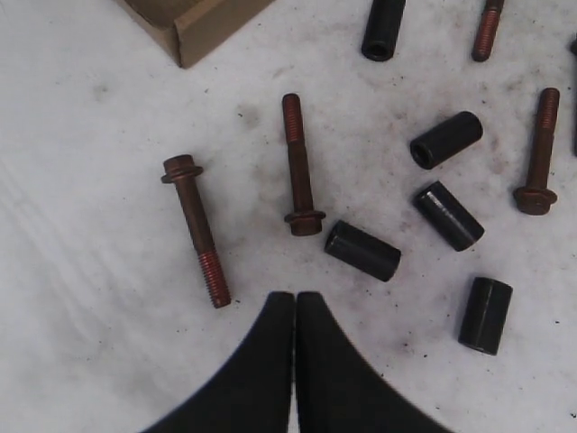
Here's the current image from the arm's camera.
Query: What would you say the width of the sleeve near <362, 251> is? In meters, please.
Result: 0.017
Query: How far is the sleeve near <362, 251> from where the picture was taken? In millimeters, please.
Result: 212
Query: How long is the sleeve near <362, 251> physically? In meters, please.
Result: 0.036
